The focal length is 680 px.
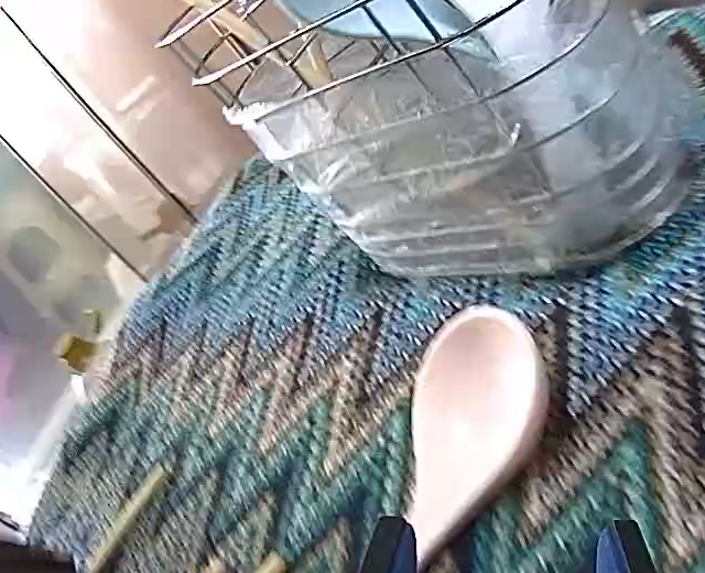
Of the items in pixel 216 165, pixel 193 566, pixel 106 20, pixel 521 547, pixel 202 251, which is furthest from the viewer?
pixel 216 165

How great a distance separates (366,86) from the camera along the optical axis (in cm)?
18.5

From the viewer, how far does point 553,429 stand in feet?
0.579

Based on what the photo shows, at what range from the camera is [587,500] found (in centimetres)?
15.5

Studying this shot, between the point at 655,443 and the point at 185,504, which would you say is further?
the point at 185,504

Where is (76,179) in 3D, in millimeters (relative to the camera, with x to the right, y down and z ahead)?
(-355, -140, 810)

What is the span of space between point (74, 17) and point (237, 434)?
0.445m

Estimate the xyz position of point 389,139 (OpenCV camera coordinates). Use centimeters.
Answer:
(1.0, -4.4, 19.9)

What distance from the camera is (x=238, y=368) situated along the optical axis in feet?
1.008

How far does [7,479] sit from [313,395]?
996 mm

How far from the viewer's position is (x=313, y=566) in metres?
0.200

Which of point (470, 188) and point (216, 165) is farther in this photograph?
point (216, 165)

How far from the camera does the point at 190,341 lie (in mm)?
357

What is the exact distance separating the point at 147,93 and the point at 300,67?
0.438 m

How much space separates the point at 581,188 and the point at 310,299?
0.149m

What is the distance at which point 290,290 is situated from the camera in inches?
12.68

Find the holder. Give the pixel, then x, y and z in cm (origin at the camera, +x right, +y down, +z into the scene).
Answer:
[455,98], at (2.6, -5.0, 17.5)

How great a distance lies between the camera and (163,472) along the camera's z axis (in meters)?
0.290
